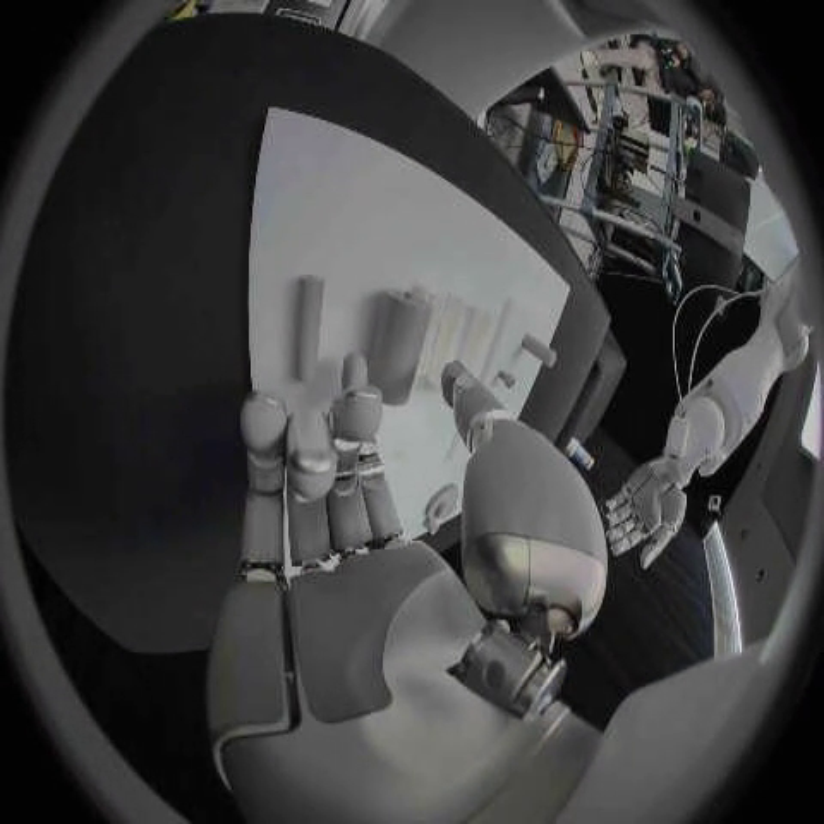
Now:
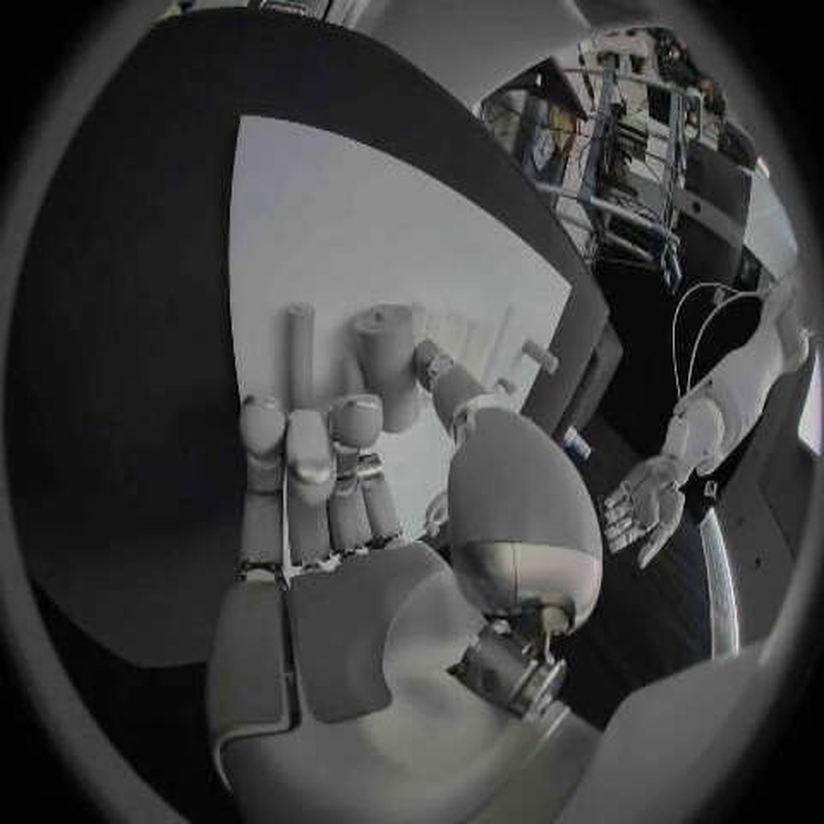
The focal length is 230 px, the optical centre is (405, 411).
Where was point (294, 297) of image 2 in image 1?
[308, 273]
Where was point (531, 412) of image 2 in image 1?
[534, 415]
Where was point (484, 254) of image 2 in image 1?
[485, 249]
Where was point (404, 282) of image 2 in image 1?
[409, 268]
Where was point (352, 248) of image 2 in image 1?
[363, 232]
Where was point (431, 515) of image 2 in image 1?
[432, 512]
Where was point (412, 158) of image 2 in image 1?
[418, 156]
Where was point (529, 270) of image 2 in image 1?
[529, 268]
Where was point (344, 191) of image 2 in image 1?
[357, 181]
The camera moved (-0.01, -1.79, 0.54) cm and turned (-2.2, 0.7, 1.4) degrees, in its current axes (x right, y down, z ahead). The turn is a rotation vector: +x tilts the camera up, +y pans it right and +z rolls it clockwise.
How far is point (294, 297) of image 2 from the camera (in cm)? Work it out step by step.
In image 1: (308, 273)
Lens distortion: too large to triangulate
Depth ≈ 10.5 cm
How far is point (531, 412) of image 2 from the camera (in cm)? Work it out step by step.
In image 1: (534, 415)
Lens distortion: too large to triangulate
Depth ≈ 41.5 cm
